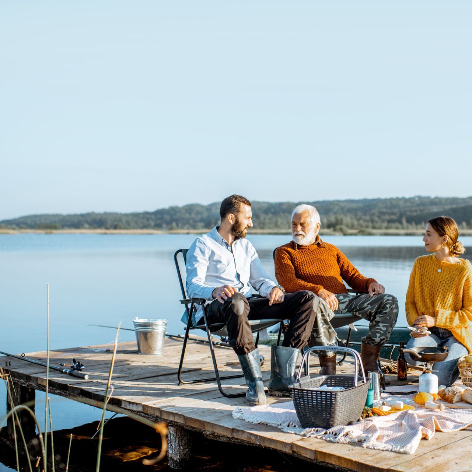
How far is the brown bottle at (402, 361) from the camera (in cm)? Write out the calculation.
Edge pixels: (401, 341), (402, 380)
True span ≈ 25.0 cm
Span in pixels = √((402 − 401)² + (380 − 341)²) = 39 px
Focal length ≈ 630 px
Depth = focal length × true span ÷ span in pixels = 630 × 25.0 ÷ 39 = 403.8 cm
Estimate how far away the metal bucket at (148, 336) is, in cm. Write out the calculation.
Edge pixels: (150, 319), (150, 354)
True span ≈ 27.3 cm
Span in pixels = 354 − 319 = 35 px
Depth = focal length × true span ÷ span in pixels = 630 × 27.3 ÷ 35 = 491.4 cm
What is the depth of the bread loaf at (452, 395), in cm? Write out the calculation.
Edge pixels: (437, 393), (463, 393)
True span ≈ 13.8 cm
Span in pixels = 463 − 437 = 26 px
Depth = focal length × true span ÷ span in pixels = 630 × 13.8 ÷ 26 = 334.4 cm
